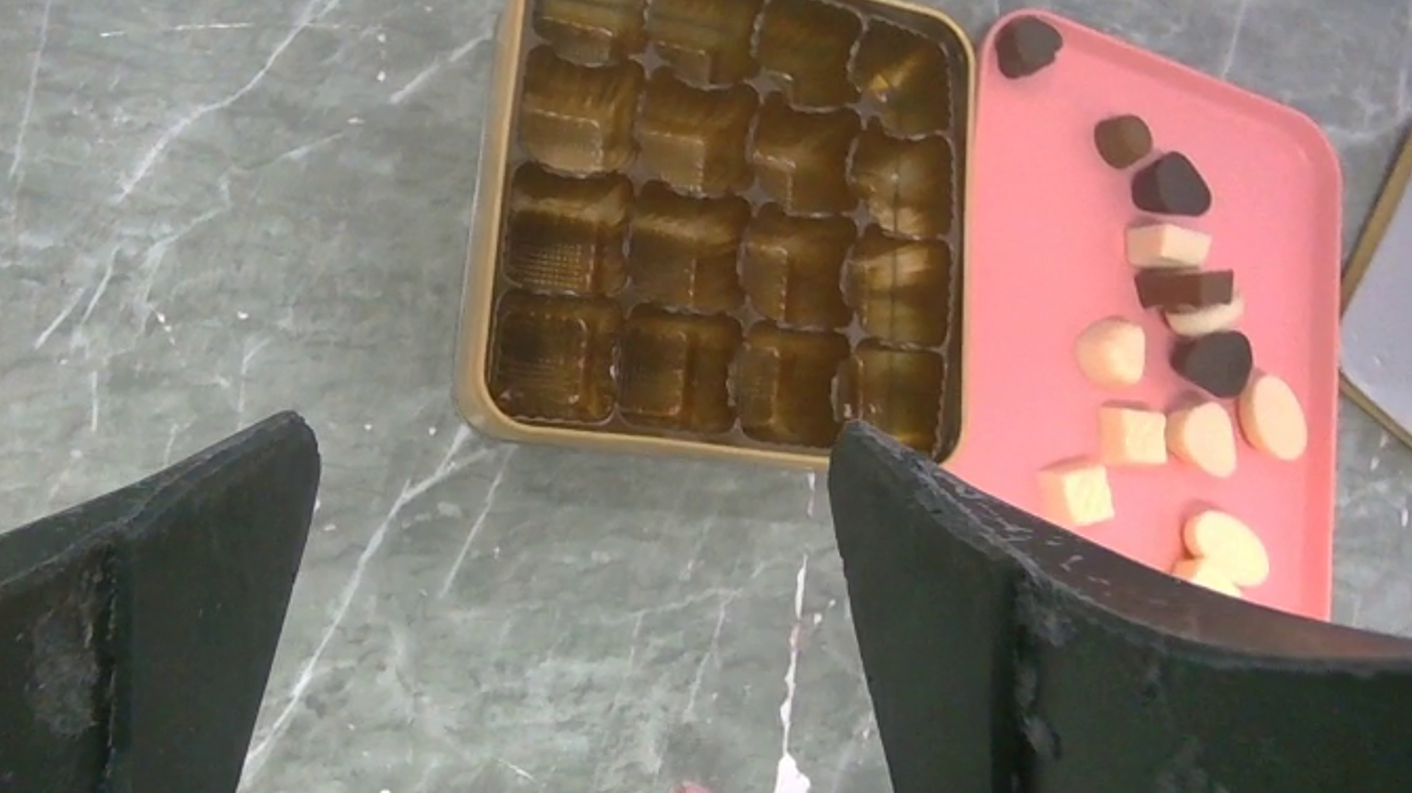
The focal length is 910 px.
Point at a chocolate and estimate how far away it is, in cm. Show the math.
Pixel: (1173, 186)
Edge pixels: (1133, 184), (1206, 184)
Size in pixels = 1206 − 1133 = 73 px
True size ≈ 3.5 cm
Distance = focal length × true size ÷ size in pixels = 910 × 3.5 ÷ 73 = 43.6 cm
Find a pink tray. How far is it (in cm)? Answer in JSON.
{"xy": [1286, 236], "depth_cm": 46.1}
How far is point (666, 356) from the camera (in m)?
0.35
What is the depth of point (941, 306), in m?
0.35
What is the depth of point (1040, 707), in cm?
7.6
